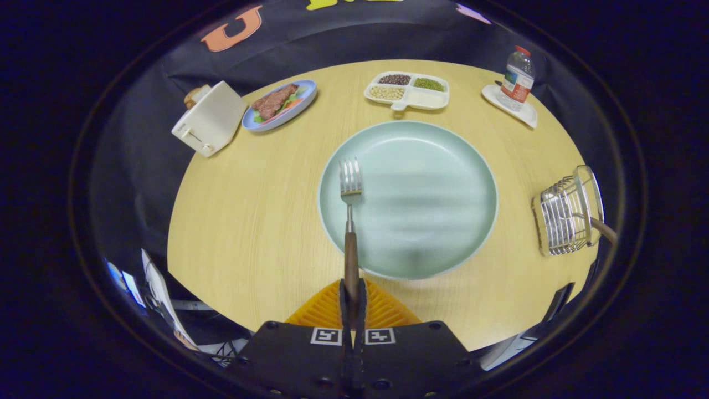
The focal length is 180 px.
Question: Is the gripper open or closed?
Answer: Closed around a fork handle

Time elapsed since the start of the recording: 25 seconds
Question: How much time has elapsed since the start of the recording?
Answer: The time elapsed since the start of the recording is 25 seconds.

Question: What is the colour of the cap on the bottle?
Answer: Red

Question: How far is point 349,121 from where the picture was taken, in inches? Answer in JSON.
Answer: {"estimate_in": 11.2}

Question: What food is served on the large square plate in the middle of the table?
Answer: The large plate in the middle of the table is round rather than square, and there is no food on it.

